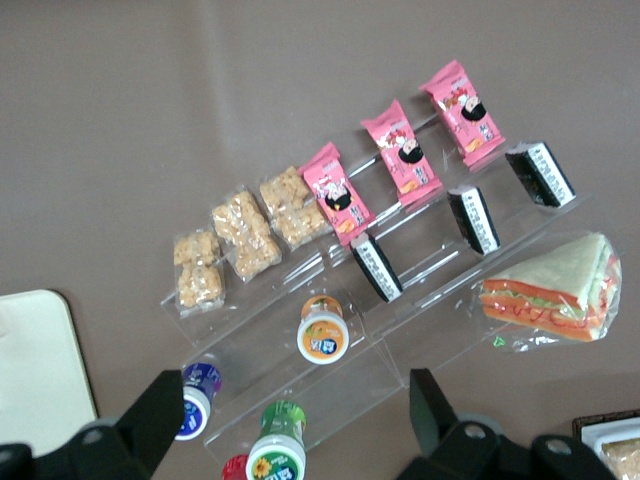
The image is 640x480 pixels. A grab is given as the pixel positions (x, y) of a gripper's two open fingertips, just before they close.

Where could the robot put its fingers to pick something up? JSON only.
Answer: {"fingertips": [[380, 186], [421, 135]]}

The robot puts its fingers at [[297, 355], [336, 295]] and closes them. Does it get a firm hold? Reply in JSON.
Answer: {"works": true}

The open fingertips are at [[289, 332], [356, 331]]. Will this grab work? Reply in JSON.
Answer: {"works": true}

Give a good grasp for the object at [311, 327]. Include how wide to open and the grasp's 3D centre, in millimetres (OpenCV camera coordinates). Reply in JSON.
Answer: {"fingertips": [[290, 329], [355, 329]], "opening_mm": 75, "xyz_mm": [-2, 101, 438]}

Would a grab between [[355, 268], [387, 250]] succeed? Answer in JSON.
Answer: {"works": true}

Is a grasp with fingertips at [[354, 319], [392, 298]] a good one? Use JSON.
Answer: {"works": false, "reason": "finger_hits_object"}

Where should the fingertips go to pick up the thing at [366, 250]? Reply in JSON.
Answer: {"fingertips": [[355, 276], [393, 253]]}

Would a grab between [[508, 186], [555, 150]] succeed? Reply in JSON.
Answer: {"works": true}

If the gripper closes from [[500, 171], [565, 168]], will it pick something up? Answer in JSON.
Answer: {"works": true}

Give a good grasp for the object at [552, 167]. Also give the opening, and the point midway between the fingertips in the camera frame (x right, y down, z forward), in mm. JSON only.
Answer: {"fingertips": [[512, 189], [561, 164]], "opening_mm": 63, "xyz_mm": [248, -74, 447]}

